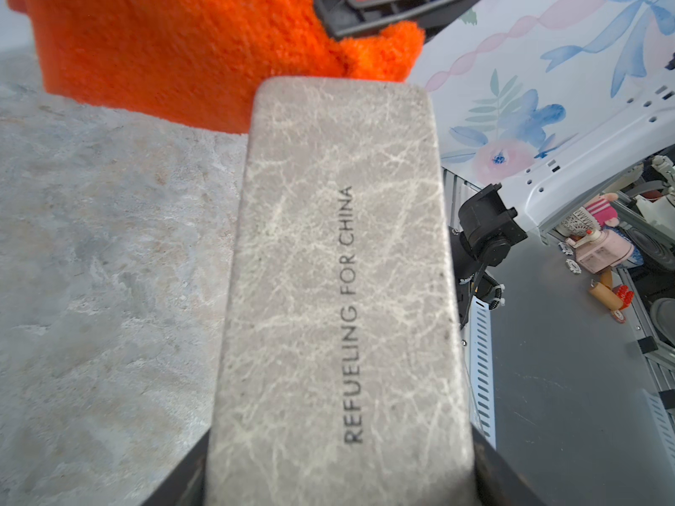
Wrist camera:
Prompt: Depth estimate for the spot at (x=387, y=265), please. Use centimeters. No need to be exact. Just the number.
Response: 8

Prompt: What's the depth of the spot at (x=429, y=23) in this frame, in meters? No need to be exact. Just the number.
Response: 0.12

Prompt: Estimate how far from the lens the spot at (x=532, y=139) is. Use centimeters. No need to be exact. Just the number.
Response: 61

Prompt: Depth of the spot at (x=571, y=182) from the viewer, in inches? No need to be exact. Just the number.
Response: 13

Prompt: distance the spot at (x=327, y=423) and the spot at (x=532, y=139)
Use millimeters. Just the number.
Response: 742

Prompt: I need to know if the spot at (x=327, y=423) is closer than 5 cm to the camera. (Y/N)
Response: N

